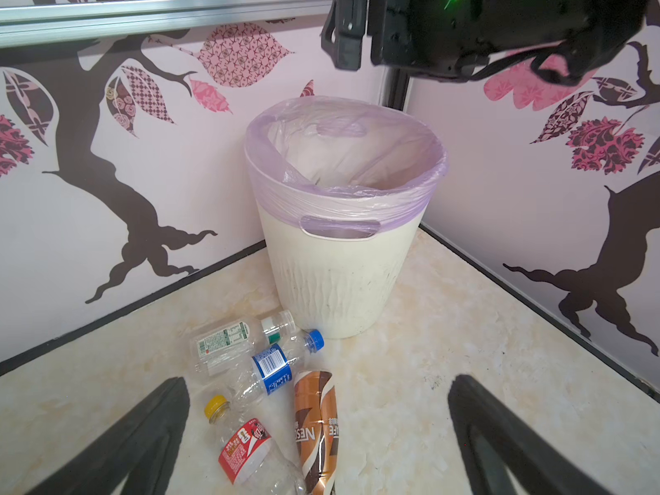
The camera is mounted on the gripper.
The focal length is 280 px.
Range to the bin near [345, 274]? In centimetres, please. The bin near [345, 274] is at a depth of 35.9 centimetres.
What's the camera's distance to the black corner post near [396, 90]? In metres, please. In this image, the depth of the black corner post near [396, 90] is roughly 0.654 metres.
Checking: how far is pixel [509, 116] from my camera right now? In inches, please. Pixel [509, 116] appears at a camera distance of 20.5 inches.
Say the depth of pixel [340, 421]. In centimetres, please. Pixel [340, 421] appears at a camera distance of 41.3 centimetres.
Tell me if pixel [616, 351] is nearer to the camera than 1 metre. yes
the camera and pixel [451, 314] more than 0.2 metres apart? yes
